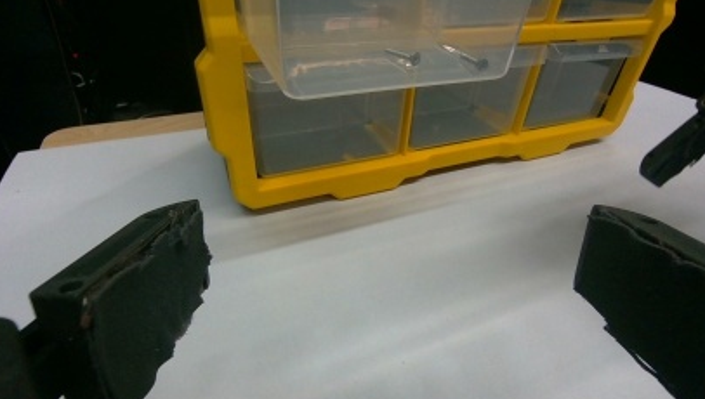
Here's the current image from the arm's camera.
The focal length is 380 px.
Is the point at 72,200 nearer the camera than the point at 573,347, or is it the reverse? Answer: the point at 573,347
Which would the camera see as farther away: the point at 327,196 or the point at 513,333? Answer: the point at 327,196
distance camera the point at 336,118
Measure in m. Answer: 0.269 m
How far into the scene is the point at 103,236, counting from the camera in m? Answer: 0.253 m
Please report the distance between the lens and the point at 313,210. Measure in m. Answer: 0.285 m
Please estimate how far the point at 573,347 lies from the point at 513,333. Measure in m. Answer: 0.031 m
